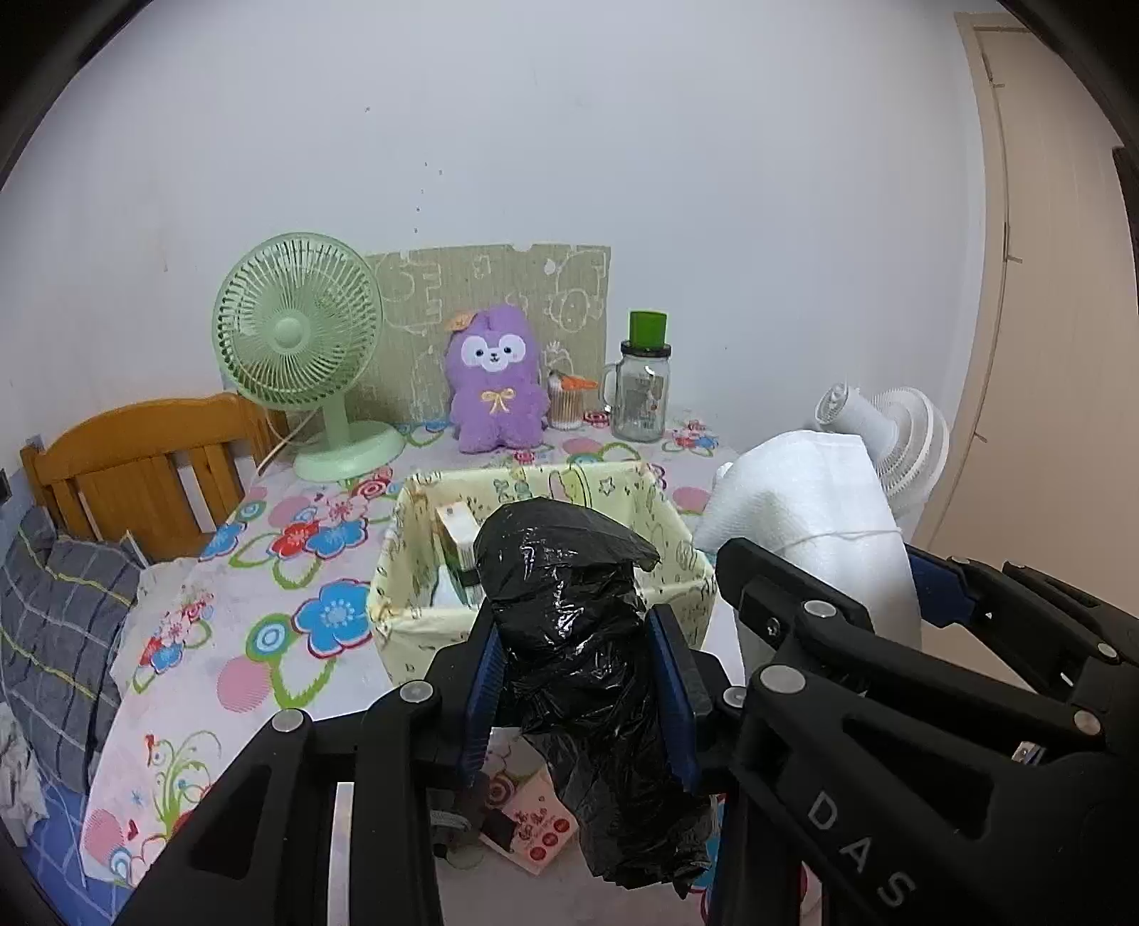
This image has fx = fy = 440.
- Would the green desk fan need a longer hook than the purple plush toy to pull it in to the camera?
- no
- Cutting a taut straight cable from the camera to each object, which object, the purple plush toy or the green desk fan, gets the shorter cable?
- the green desk fan
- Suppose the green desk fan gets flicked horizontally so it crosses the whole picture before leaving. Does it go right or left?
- right
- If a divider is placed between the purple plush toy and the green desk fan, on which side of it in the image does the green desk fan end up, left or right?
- left
